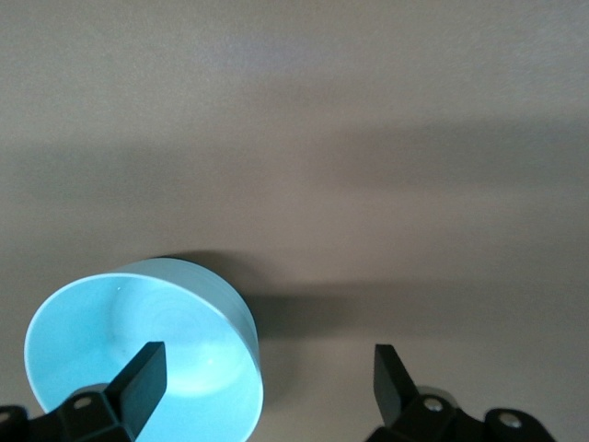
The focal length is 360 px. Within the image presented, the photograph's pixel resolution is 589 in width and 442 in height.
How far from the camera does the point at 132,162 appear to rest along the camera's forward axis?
0.611ft

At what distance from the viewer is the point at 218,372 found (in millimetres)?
216

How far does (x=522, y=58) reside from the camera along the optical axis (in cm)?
15.8

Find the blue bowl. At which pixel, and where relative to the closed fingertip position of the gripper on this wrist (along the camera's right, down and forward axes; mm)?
[189, 341], offset (-54, 11, 49)

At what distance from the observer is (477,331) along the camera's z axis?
19.9 cm

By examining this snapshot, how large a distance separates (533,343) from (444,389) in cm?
5.6

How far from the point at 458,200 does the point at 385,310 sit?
0.072 metres

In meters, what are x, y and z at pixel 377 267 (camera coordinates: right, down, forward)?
(0.044, 0.024, 0.193)

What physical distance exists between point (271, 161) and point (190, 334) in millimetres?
114

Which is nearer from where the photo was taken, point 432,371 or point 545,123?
point 545,123

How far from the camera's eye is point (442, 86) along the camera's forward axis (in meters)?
0.164

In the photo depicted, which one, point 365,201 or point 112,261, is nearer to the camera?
point 365,201

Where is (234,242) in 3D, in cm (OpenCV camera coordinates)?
(-3.4, 1.1, 19.5)

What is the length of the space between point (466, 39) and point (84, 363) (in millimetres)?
256

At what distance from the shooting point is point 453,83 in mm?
163

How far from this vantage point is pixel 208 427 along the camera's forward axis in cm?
20.3

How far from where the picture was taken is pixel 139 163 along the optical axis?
0.186 meters
